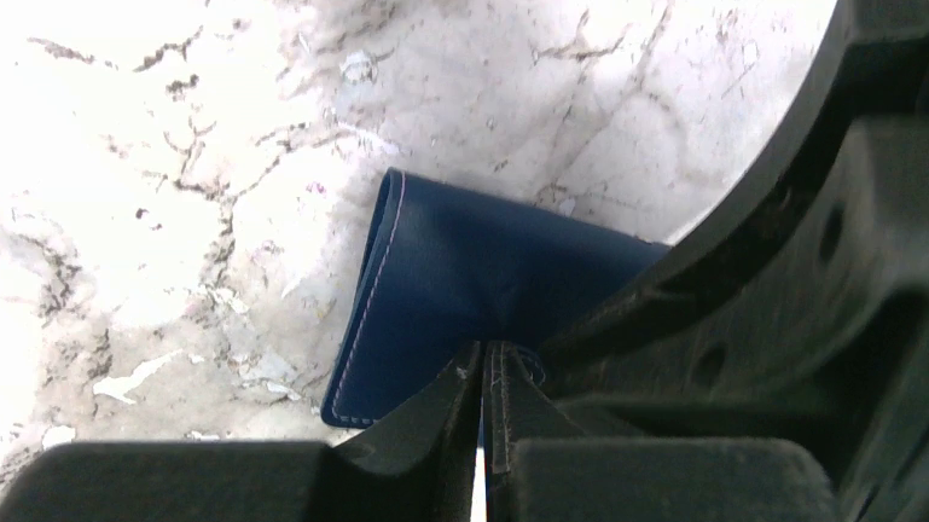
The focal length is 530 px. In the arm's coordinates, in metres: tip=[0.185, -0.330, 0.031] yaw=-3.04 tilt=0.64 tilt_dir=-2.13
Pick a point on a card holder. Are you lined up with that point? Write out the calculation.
Card holder: pixel (454, 279)
Where the gripper would land, going straight down: (481, 345)
Error right in the image ≈ -0.007 m
Error up in the image ≈ 0.021 m
Image right, in the arm's axes = (cos(yaw), sin(yaw)) = (cos(-3.04), sin(-3.04)) = (-0.995, -0.101)
Image up, in the arm's axes = (-sin(yaw), cos(yaw)) = (0.101, -0.995)
Move = error right · image right + error up · image up = -0.007 · (-0.995, -0.101) + 0.021 · (0.101, -0.995) = (0.009, -0.020) m
New position = tip + move = (0.185, -0.330) + (0.009, -0.020) = (0.194, -0.350) m
Distance to move = √(0.009² + (-0.020)²) = 0.022 m
Lined up (within 0.02 m)? 0.022 ≥ 0.02, so no
